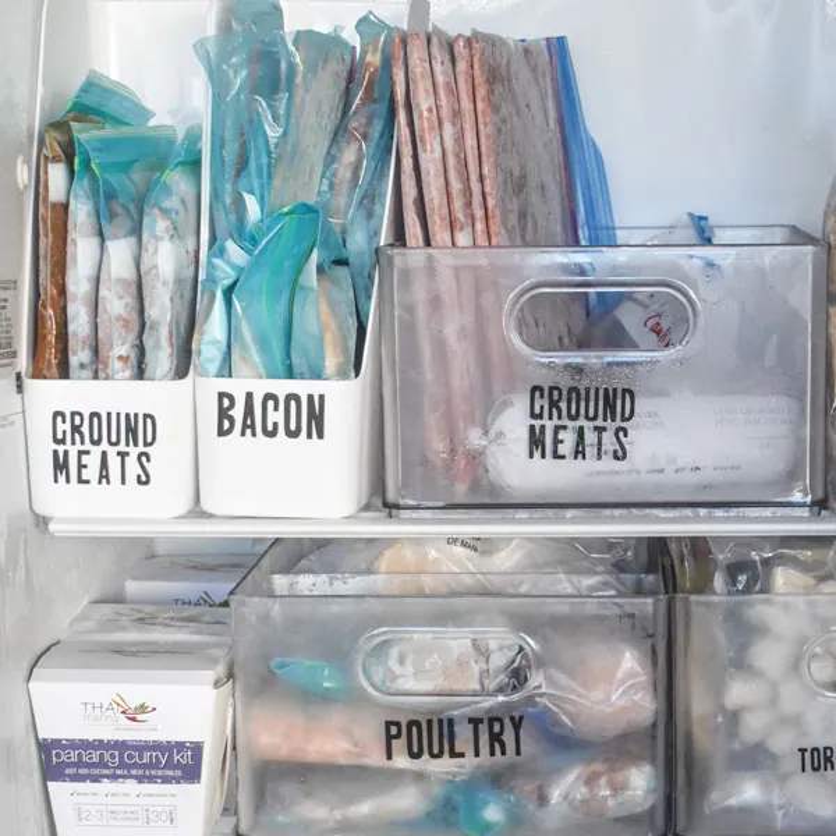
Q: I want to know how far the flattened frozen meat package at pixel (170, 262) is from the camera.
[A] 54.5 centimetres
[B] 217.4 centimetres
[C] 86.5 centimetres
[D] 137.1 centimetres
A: [C]
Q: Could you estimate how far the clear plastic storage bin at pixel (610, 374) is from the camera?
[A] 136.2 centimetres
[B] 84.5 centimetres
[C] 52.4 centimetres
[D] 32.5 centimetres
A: [B]
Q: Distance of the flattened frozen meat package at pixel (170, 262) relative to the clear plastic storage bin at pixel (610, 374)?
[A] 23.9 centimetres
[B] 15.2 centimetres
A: [A]
